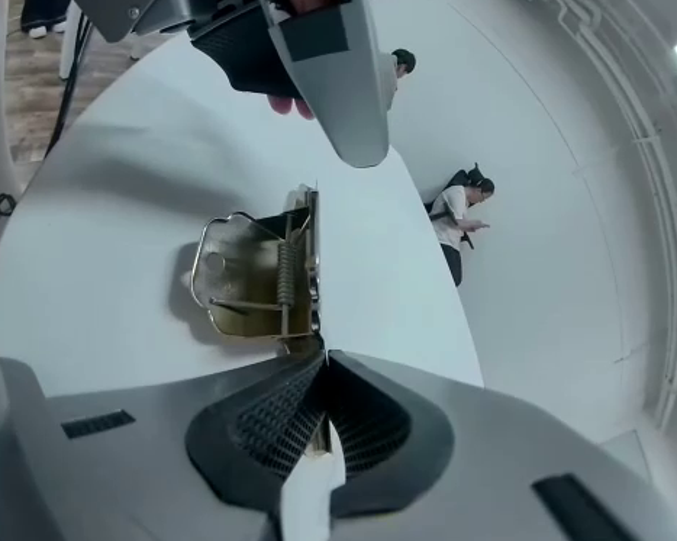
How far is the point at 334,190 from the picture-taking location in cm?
27.9

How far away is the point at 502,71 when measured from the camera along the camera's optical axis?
4.590 ft

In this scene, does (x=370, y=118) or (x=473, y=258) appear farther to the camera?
(x=473, y=258)

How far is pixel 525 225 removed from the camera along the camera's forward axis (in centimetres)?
188.8

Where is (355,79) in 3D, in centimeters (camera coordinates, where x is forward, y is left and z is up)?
(6.1, -0.7, 6.8)

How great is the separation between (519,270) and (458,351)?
96.68 inches

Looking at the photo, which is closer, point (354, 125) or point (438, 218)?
point (354, 125)

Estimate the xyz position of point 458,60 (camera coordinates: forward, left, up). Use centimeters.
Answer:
(153.9, -134.2, 218.8)

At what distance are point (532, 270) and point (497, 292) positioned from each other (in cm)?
46.0

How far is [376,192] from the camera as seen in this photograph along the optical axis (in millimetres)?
376

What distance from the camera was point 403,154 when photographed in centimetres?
221.3

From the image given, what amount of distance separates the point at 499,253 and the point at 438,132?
147.2cm

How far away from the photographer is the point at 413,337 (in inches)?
10.92

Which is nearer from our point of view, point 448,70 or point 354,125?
point 354,125

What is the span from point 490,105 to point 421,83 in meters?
0.794

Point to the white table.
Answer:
(126, 225)

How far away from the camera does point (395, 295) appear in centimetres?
28.3

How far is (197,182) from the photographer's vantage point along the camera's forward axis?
148 millimetres
